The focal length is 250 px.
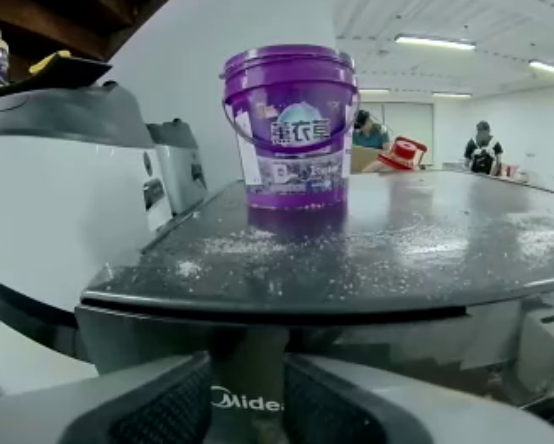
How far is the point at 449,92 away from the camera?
15.516 ft

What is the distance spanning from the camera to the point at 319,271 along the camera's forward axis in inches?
5.52

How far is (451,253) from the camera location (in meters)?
0.15

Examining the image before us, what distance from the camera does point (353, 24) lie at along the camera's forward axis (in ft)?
10.23

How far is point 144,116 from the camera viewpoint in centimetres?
139.9

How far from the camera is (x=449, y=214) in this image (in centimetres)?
22.0

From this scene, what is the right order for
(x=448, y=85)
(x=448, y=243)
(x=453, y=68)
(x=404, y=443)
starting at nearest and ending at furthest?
(x=404, y=443) < (x=448, y=243) < (x=453, y=68) < (x=448, y=85)

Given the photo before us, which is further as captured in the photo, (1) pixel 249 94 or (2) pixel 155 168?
(2) pixel 155 168

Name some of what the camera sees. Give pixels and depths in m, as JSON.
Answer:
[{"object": "purple bucket", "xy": [290, 133], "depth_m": 0.267}]

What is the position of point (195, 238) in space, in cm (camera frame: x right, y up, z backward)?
(-6.5, -1.3, -19.7)

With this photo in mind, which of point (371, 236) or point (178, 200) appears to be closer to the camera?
point (371, 236)

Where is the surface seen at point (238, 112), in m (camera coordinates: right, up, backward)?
(-0.045, 0.132, -0.293)

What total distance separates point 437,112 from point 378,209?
668.7cm

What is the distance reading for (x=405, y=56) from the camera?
401.8 cm

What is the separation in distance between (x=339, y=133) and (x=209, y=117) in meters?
1.38

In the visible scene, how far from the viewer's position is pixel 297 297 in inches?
4.86

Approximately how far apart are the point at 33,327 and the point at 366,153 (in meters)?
1.30

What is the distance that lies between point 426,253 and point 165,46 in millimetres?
1760
